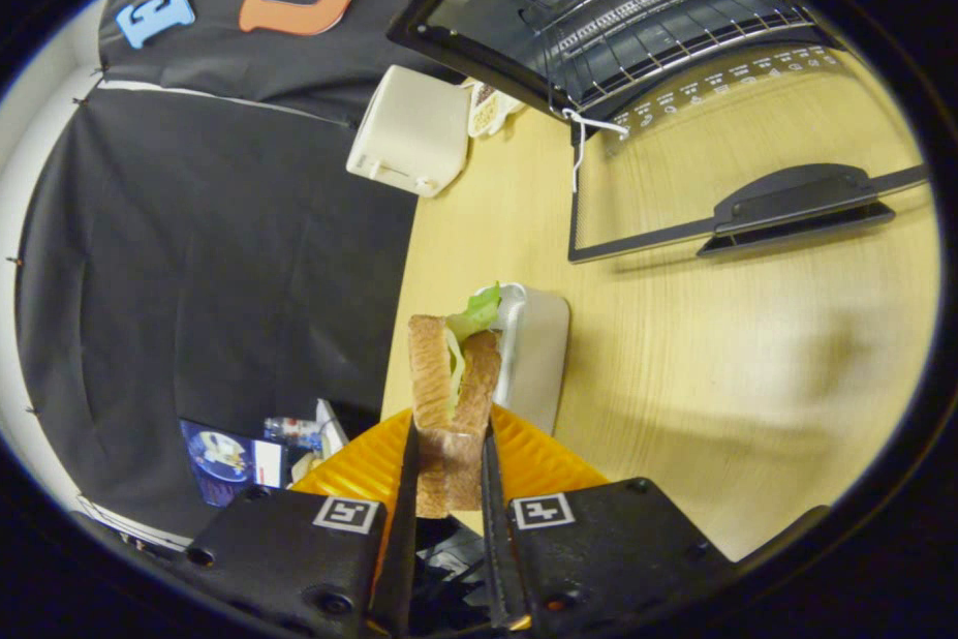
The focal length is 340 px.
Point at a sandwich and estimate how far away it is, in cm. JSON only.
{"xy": [443, 413], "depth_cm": 11.5}
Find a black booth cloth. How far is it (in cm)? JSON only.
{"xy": [214, 268], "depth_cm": 81.5}
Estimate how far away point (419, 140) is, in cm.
38.6
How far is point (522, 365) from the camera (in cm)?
18.8
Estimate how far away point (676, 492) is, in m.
0.113
